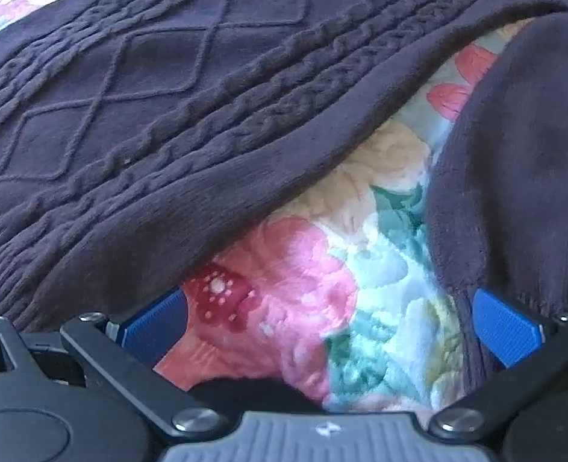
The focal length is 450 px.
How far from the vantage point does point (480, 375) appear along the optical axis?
206 mm

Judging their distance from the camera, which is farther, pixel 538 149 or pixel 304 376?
pixel 538 149

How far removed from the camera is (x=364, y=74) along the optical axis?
32.9 centimetres

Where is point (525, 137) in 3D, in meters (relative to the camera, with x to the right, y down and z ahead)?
(0.183, -0.069, 0.303)

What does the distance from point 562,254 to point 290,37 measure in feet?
0.867

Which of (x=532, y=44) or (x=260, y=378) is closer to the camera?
(x=260, y=378)

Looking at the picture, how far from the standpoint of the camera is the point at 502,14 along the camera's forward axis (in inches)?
14.24

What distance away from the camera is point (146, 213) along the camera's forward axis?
0.248 m

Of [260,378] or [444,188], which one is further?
[444,188]

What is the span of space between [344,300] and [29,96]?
30.3 cm

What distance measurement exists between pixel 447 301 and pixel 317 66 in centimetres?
20.2

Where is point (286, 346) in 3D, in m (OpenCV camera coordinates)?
(0.001, 0.062, 0.238)

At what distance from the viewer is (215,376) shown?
0.774 feet

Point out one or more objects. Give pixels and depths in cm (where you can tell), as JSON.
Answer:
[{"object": "floral quilt", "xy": [296, 294], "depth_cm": 24.9}, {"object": "dark purple cable-knit sweater", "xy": [223, 52]}]

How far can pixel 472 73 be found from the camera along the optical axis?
344 millimetres

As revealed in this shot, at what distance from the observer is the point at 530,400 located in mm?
64

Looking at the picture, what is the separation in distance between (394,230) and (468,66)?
0.591 feet

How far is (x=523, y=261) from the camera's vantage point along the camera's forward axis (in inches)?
10.01
